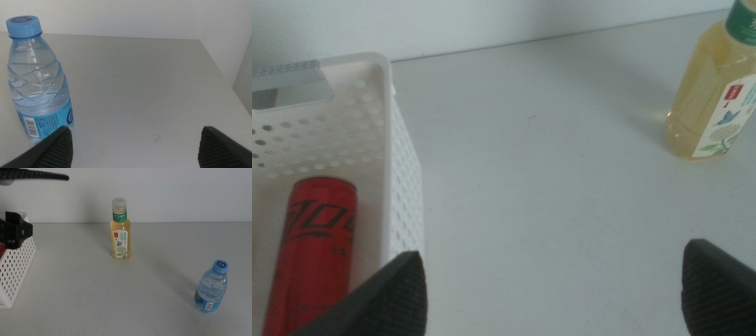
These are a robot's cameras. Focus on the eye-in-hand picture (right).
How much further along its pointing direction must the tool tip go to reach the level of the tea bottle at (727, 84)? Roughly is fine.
24 centimetres.
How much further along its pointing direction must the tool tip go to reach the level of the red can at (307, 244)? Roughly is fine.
18 centimetres.
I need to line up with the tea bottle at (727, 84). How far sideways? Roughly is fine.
Right by 14 centimetres.
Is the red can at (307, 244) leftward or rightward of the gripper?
Left.
